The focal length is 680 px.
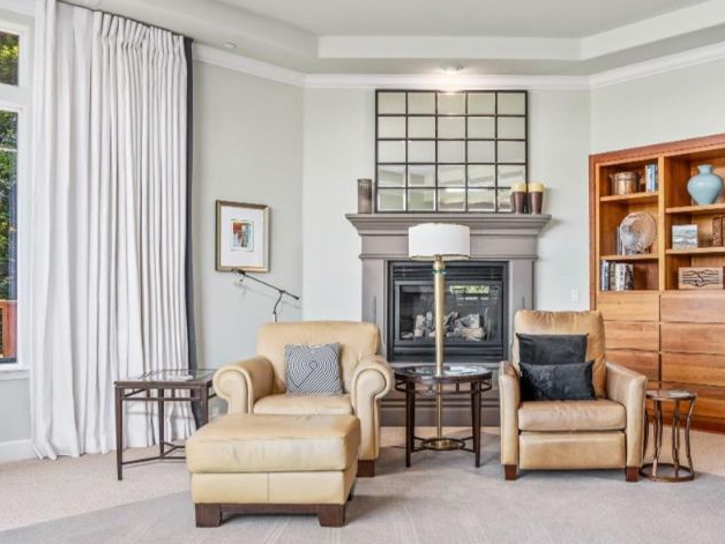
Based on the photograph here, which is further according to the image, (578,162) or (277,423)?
(578,162)

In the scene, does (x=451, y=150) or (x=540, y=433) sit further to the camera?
(x=451, y=150)

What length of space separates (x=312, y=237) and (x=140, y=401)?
81.5 inches

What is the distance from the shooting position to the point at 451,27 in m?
5.26

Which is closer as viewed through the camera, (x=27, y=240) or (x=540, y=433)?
(x=540, y=433)

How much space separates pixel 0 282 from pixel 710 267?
509 centimetres

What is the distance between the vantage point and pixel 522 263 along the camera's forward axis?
18.6 feet

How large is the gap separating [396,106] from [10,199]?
2993 millimetres

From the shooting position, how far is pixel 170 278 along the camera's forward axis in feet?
16.9

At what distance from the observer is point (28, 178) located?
4.74 meters

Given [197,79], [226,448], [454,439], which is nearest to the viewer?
[226,448]

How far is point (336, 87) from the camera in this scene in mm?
6036

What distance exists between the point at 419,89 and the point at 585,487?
12.1 feet

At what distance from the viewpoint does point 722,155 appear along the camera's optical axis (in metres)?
5.09

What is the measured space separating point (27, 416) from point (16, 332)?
0.55 meters

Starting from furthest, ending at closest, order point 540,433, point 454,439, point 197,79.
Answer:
point 197,79 > point 454,439 > point 540,433

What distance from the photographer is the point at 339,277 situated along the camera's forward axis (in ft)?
19.5

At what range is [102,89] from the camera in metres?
4.90

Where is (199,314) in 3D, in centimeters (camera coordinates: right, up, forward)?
(-124, -34, 546)

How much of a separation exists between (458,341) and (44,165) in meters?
3.32

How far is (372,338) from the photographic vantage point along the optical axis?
181 inches

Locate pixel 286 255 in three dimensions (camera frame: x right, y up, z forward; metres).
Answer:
(-0.62, 0.13, 5.94)

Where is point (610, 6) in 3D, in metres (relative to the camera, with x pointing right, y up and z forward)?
(1.79, 1.91, 4.73)
